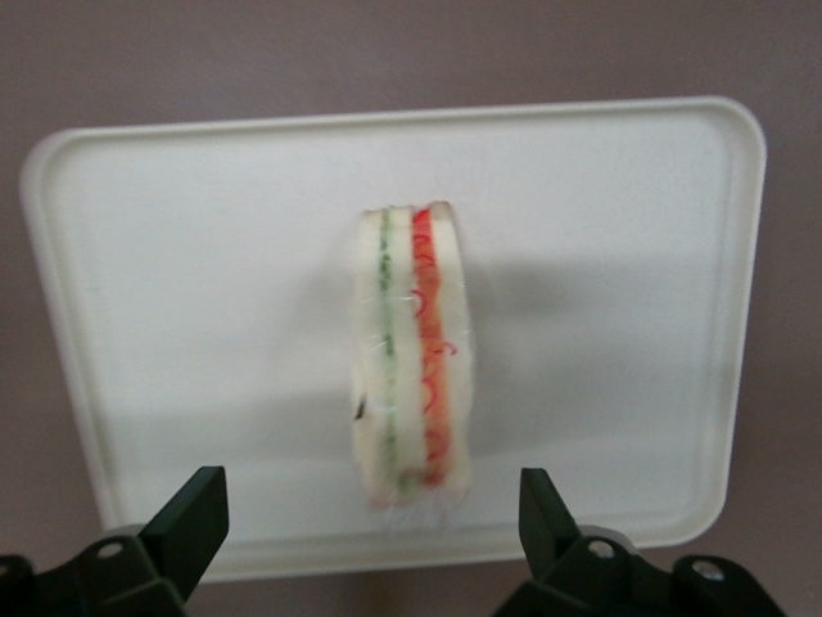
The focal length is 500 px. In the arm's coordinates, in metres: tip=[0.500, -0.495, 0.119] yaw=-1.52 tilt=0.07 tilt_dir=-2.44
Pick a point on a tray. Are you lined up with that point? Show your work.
Tray: at (193, 243)
Spot straight below the gripper: (379, 431)
Gap right in the picture ~ -0.099 m
Gap up in the picture ~ 0.067 m
Picture right, in the arm's axes = (cos(yaw), sin(yaw)) = (cos(-1.52), sin(-1.52)) = (0.051, -0.999)
Picture up, in the arm's axes = (-sin(yaw), cos(yaw)) = (0.999, 0.051)
Move = gap right * picture right + gap up * picture up = -0.099 * (0.051, -0.999) + 0.067 * (0.999, 0.051) = (0.062, 0.102) m
Goal = tip + move = (0.500, -0.495) + (0.062, 0.102) = (0.562, -0.393) m
Distance to move = sqrt(0.062**2 + 0.102**2) = 0.119 m
Lined up (within 0.02 m)? 0.119 >= 0.02, so no
